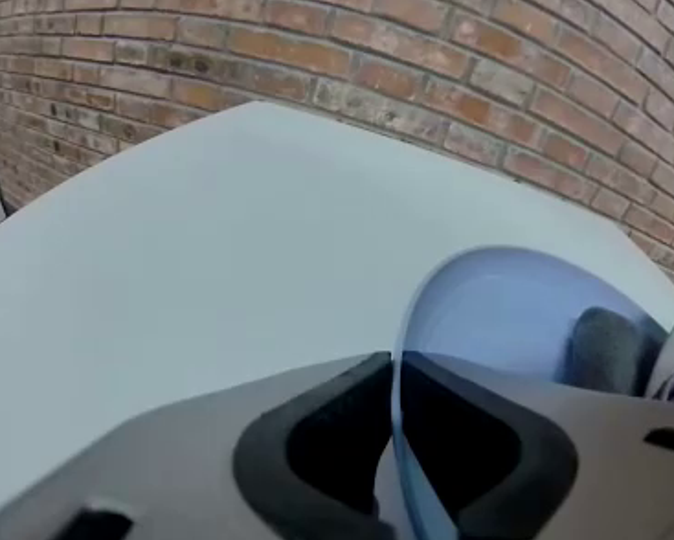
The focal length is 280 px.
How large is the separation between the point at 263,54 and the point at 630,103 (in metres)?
0.71

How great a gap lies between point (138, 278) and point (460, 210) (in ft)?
1.02

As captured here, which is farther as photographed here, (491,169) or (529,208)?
(491,169)

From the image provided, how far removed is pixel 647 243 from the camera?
0.45 metres

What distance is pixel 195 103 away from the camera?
483 millimetres

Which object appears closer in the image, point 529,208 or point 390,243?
point 390,243

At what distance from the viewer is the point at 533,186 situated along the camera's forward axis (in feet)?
1.46

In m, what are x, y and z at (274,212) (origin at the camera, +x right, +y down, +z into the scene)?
(-0.053, -0.047, 0.228)

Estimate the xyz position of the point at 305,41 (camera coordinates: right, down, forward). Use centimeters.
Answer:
(-6.9, -37.4, 37.1)

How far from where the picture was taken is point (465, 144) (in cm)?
42.5

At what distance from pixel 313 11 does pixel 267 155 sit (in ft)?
0.94

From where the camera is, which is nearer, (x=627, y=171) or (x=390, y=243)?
(x=390, y=243)

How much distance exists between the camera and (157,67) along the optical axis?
446 mm

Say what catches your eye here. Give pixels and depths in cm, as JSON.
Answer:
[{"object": "brick wall", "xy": [355, 28], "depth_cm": 34.2}]

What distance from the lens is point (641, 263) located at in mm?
323

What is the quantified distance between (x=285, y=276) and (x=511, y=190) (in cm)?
42.5

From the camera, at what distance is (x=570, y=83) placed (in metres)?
0.30

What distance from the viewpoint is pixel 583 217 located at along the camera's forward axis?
40.1 cm
